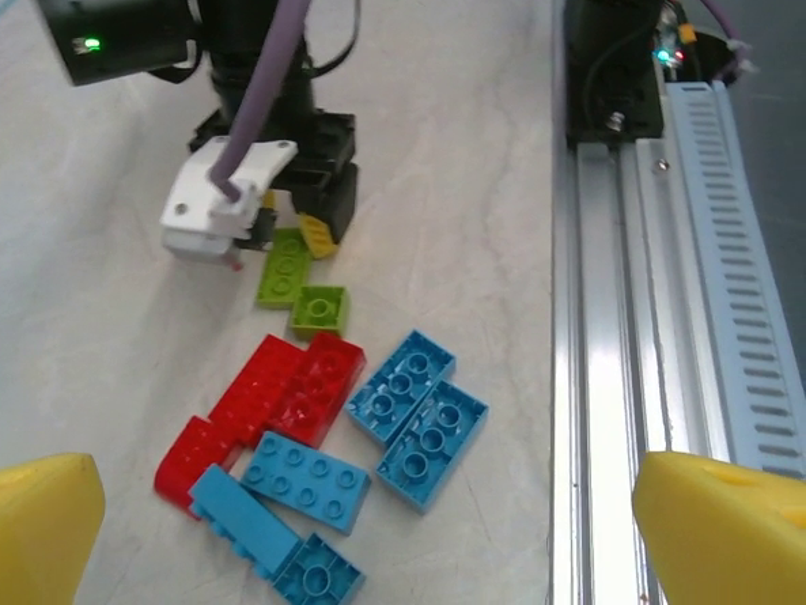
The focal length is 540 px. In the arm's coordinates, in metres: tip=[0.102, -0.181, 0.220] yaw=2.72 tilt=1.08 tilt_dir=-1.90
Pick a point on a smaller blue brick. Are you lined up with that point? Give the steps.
Smaller blue brick: at (388, 400)
Going straight down, the gripper lands at: (433, 595)
Gap right in the image ≈ -0.017 m
Gap up in the image ≈ 0.094 m
Image right, in the arm's axes = (cos(yaw), sin(yaw)) = (cos(2.72), sin(2.72)) = (-0.912, 0.409)
Image up, in the arm's axes = (-sin(yaw), cos(yaw)) = (-0.409, -0.912)
Move = gap right * image right + gap up * image up = -0.017 * (-0.912, 0.409) + 0.094 * (-0.409, -0.912) = (-0.023, -0.093) m
Goal = tip + move = (0.102, -0.181) + (-0.023, -0.093) = (0.079, -0.274) m
Length of the move = sqrt((-0.023)^2 + (-0.093)^2) = 0.096 m
Lined up (within 0.02 m)? 0.096 >= 0.02, so no
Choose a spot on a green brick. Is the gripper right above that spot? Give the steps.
Green brick: at (287, 264)
Going straight down, the gripper lands at: (433, 595)
Gap right in the image ≈ -0.088 m
Gap up in the image ≈ 0.205 m
Image right, in the arm's axes = (cos(yaw), sin(yaw)) = (cos(2.72), sin(2.72)) = (-0.912, 0.409)
Image up, in the arm's axes = (-sin(yaw), cos(yaw)) = (-0.409, -0.912)
Move = gap right * image right + gap up * image up = -0.088 * (-0.912, 0.409) + 0.205 * (-0.409, -0.912) = (-0.004, -0.223) m
Goal = tip + move = (0.102, -0.181) + (-0.004, -0.223) = (0.098, -0.404) m
Length of the move = sqrt((-0.004)^2 + (-0.223)^2) = 0.223 m
Lined up (within 0.02 m)? 0.223 >= 0.02, so no
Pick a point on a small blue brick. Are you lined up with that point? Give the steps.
Small blue brick: at (439, 434)
Going straight down, the gripper lands at: (433, 595)
Gap right in the image ≈ 0.010 m
Gap up in the image ≈ 0.073 m
Image right, in the arm's axes = (cos(yaw), sin(yaw)) = (cos(2.72), sin(2.72)) = (-0.912, 0.409)
Image up, in the arm's axes = (-sin(yaw), cos(yaw)) = (-0.409, -0.912)
Move = gap right * image right + gap up * image up = 0.010 * (-0.912, 0.409) + 0.073 * (-0.409, -0.912) = (-0.039, -0.062) m
Goal = tip + move = (0.102, -0.181) + (-0.039, -0.062) = (0.063, -0.243) m
Length of the move = sqrt((-0.039)^2 + (-0.062)^2) = 0.073 m
Lined up (within 0.02 m)? 0.073 >= 0.02, so no
